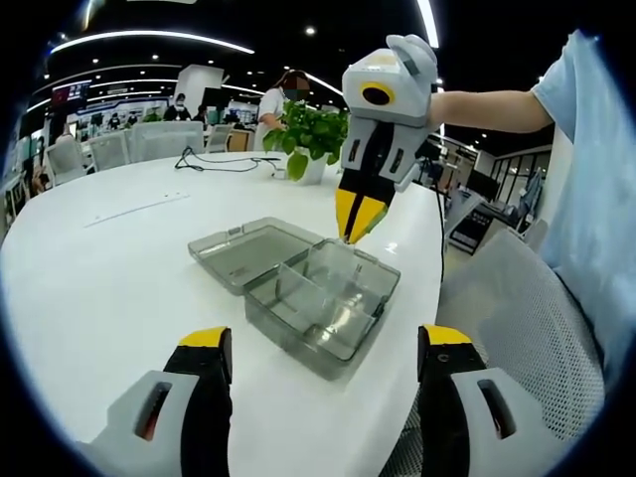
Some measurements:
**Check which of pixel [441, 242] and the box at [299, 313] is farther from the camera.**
Pixel [441, 242].

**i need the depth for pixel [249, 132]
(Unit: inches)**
153.6 inches.

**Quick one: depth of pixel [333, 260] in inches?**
11.8 inches.

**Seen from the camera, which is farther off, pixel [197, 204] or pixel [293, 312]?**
Pixel [197, 204].

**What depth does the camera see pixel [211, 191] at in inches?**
19.2 inches.

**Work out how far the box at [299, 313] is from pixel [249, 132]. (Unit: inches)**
181.8 inches.

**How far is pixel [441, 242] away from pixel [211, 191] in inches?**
25.4 inches.

